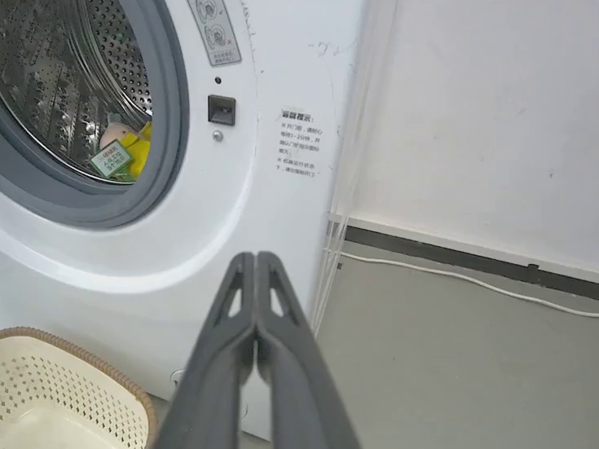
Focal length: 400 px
**distance the surface at (28, 44) and the surface at (449, 169)
Roughly is fine. Don't use digits.**
seven hundred thirty-seven millimetres

**Say whether the surface at (528, 92) is located less than 1000 millimetres from the camera that shot this. Return a boolean.**
true

**Can you tell me which is farther away, the surface at (279, 121) or the surface at (418, 6)?**
the surface at (418, 6)

